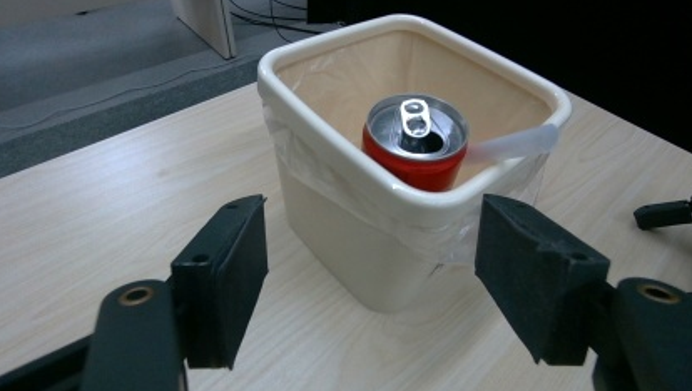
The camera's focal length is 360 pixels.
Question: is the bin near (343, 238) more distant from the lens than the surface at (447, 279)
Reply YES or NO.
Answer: NO.

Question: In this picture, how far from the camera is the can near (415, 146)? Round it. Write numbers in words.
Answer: Seven inches.

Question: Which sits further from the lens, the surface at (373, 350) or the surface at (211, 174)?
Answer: The surface at (211, 174).

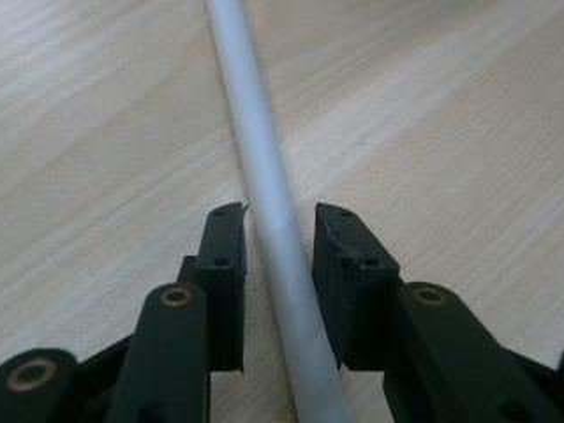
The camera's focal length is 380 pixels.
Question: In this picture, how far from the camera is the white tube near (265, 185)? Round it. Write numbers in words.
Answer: Five inches.

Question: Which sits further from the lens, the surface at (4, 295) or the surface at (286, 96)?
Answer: The surface at (286, 96).

